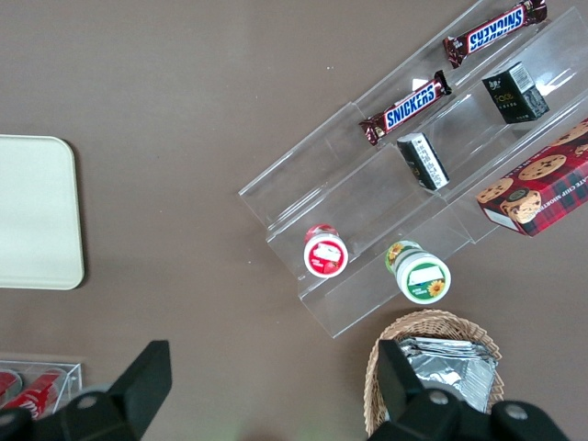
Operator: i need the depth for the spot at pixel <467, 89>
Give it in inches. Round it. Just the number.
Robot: 22
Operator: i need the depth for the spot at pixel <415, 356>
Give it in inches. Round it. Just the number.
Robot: 23
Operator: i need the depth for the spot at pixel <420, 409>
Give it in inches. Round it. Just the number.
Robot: 4
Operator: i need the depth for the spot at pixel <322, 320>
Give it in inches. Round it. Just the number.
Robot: 23
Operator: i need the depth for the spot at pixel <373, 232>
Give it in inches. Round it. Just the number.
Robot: 24
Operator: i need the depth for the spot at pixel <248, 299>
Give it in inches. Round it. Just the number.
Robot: 25
